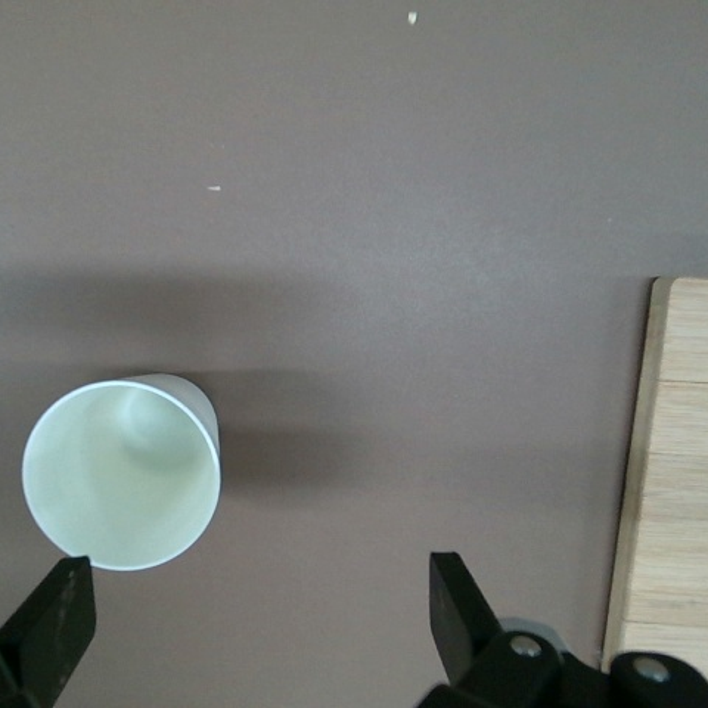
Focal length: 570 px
How much further along its pointing direction must the tool tip go to reach the level of the cup in mm? Answer: 131 millimetres.
Follow the gripper's pointing line: does it get within 40 millimetres of the cup? Return a boolean. Answer: False
